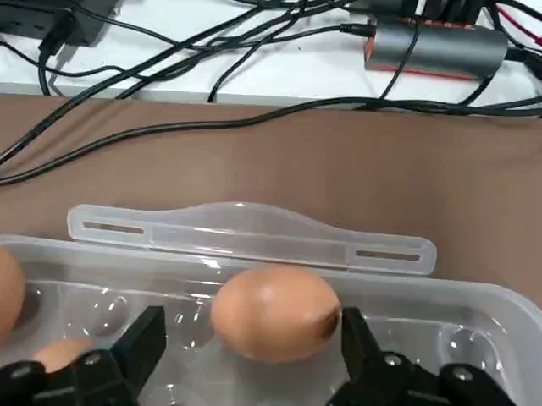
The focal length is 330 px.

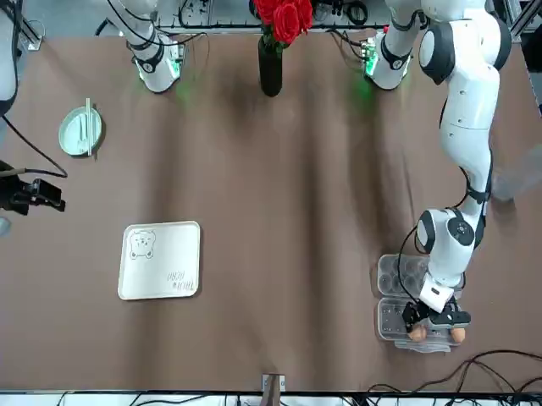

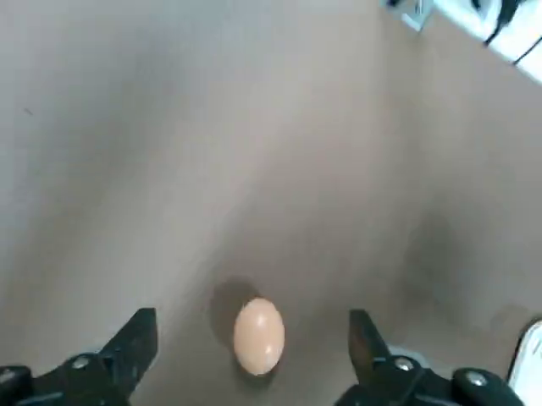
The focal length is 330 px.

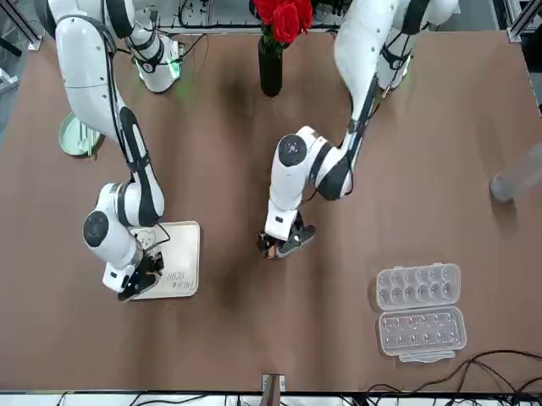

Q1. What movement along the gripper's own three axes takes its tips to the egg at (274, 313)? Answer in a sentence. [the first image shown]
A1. It's 1.0 centimeters to the right, 1.1 centimeters up and 2.2 centimeters back.

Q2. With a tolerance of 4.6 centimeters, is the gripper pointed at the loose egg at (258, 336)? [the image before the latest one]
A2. no

